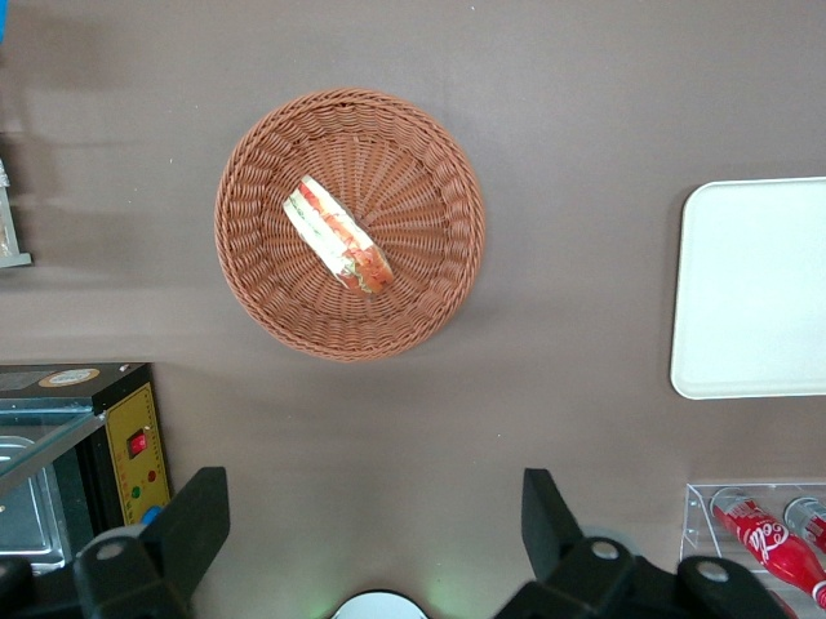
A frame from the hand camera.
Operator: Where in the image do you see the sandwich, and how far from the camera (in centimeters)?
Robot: column 338, row 236, 49.0 centimeters
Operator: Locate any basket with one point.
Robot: column 257, row 295
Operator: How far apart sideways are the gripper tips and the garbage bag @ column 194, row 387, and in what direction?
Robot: No garbage bag in this image.
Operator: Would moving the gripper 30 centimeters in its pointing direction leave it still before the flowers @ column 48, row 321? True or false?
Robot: Not in the image.
